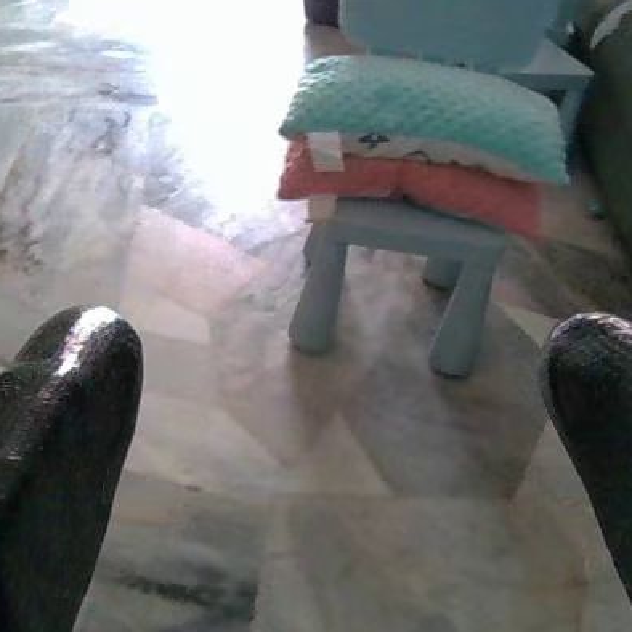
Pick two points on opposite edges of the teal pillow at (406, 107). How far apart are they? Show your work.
Physical size ≈ 42.5 cm
Opposite edges: (298, 89), (562, 135)
Apparent size = √((562 - 298)² + (135 - 89)²) = 268 px
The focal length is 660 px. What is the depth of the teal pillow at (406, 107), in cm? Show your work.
Depth = focal length × physical size / apparent size = 660 × 42.5 / 268 = 104.7 cm
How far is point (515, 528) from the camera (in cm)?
103.0
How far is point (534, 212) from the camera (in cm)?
107.9
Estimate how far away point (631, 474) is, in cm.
8.1
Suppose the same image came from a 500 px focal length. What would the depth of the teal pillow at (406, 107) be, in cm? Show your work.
Depth = focal length × physical size / apparent size = 500 × 42.5 / 268 = 79.3 cm
